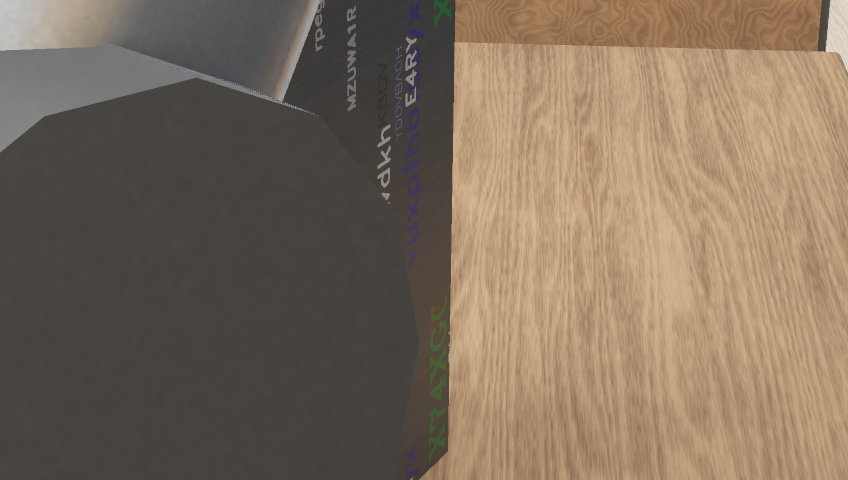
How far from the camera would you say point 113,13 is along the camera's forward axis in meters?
0.26

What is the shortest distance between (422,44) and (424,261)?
61mm

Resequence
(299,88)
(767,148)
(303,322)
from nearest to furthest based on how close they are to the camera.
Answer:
(303,322)
(299,88)
(767,148)

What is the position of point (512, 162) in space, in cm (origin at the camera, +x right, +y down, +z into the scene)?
(3.4, -3.0, 80.2)

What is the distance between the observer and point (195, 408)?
10.29 inches

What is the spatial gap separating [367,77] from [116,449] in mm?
254

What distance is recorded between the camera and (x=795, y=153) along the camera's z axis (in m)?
0.81

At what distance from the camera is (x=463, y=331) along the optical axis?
0.66 metres

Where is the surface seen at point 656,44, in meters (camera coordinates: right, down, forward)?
(0.122, -0.103, 1.083)

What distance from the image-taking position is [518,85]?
88.7cm

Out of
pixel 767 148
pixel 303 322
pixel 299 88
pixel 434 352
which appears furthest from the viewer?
pixel 767 148

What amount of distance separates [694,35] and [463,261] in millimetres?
404

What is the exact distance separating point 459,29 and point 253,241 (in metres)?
0.83

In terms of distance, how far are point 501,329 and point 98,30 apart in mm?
417

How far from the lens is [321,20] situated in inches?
18.60

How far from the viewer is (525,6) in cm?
107.8

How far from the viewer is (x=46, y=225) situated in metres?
0.24

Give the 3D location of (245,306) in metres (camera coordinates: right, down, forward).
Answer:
(-0.023, 0.008, 0.262)

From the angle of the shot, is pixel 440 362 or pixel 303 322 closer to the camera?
pixel 303 322

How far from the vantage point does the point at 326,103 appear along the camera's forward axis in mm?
482

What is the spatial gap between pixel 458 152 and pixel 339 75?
1.075ft

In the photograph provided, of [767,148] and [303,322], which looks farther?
[767,148]
